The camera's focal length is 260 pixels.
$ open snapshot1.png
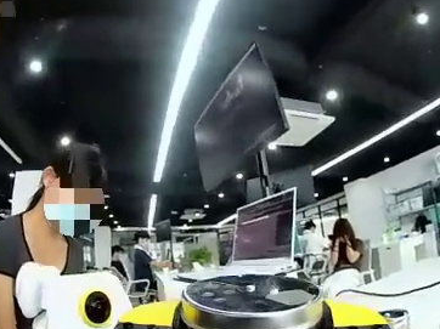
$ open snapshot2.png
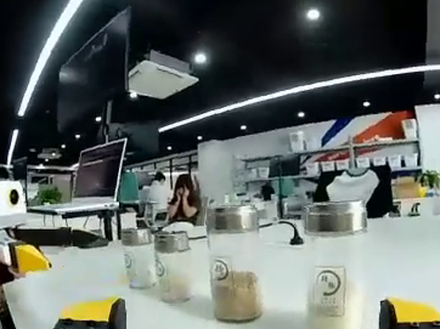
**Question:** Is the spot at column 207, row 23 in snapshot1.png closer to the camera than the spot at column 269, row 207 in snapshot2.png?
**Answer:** Yes

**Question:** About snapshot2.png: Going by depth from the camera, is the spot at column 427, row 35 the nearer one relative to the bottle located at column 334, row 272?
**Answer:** No

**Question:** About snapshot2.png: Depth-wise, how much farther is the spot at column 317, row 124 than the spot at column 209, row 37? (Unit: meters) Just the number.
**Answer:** 2.16

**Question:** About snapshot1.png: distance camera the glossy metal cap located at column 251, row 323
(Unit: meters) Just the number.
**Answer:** 0.07

